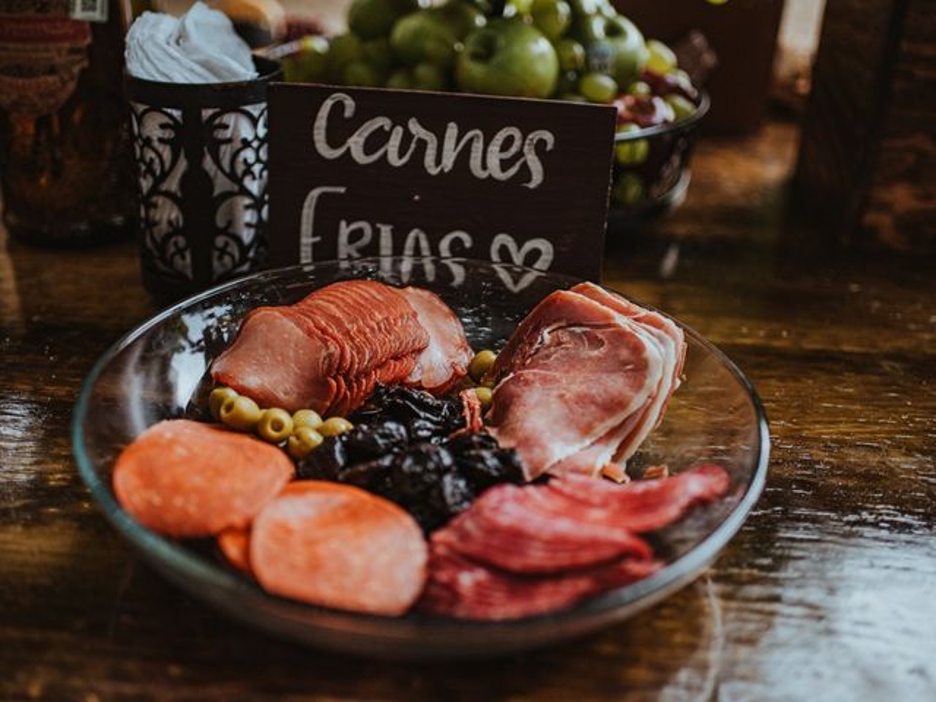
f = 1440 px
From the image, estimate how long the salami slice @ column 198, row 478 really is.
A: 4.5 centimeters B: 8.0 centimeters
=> B
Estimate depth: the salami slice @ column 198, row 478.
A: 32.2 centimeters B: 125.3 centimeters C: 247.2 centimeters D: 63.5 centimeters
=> D
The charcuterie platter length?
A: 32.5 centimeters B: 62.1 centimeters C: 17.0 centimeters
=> A
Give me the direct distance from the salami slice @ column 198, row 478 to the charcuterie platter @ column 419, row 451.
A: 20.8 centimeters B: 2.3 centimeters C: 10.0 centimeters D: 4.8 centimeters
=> C
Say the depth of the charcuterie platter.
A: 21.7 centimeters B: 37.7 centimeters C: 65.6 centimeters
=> C
